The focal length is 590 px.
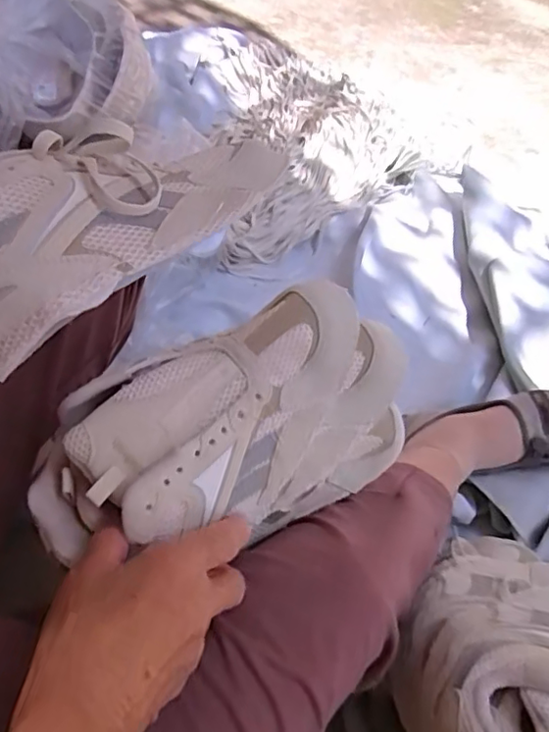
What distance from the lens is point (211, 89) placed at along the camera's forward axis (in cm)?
119.2

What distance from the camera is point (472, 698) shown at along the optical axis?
40.1 cm

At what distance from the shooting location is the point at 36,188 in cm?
27.4

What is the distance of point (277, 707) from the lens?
0.346 meters

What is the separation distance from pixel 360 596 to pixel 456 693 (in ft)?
0.320

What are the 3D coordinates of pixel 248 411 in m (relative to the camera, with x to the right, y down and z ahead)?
(-0.017, 0.026, 0.362)

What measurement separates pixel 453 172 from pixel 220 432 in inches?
37.54

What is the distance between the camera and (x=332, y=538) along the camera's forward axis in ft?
1.347

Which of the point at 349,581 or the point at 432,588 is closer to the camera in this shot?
the point at 349,581

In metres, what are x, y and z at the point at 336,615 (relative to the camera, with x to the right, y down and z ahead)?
(0.033, 0.137, 0.358)

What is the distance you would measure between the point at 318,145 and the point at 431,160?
9.44 inches

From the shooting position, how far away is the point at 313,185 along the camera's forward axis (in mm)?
1012

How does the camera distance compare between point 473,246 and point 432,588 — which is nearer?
point 432,588

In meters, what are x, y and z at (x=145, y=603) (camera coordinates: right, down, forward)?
(-0.061, 0.108, 0.288)

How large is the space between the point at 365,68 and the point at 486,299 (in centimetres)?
76.6

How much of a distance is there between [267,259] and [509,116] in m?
0.683

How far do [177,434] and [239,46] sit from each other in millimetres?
1222

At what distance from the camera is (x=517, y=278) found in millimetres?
902

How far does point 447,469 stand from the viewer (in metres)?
0.688

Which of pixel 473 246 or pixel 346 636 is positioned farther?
pixel 473 246

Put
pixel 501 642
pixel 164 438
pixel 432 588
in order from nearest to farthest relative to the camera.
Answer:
pixel 164 438 → pixel 501 642 → pixel 432 588

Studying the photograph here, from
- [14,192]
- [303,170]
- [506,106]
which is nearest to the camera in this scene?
[14,192]

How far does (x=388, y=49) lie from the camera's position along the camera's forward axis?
1404mm
